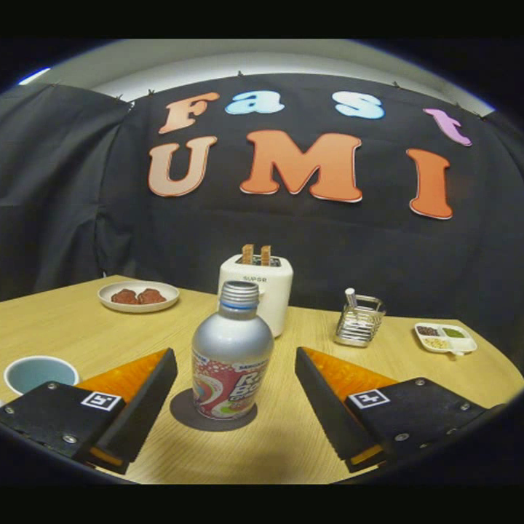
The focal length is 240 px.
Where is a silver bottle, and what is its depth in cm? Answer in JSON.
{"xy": [231, 353], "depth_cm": 17.5}
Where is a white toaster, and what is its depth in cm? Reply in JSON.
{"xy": [266, 290], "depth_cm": 41.1}
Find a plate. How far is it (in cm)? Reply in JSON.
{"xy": [139, 296], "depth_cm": 58.1}
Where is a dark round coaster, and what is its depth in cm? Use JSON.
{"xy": [204, 421], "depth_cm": 21.5}
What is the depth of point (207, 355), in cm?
18.0
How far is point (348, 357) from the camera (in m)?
0.36
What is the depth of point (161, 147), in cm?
76.3
